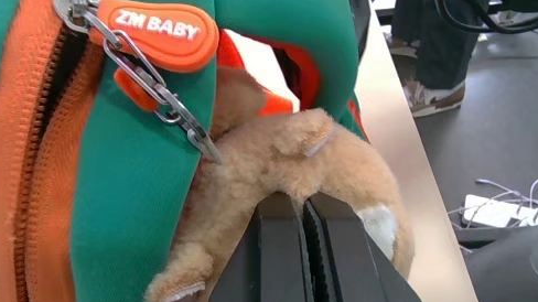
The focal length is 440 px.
Figure out the length of the orange zipper tag at column 174, row 34. Report lengths in centimeters. Number only.
Answer: 2.1
Say the depth of the small beige plush toy. Report lengths in centimeters. Number only.
Answer: 10.2
What is the depth value of the orange zipper tag at column 174, row 34? Report lengths in centimeters. Number only.
Answer: 8.7
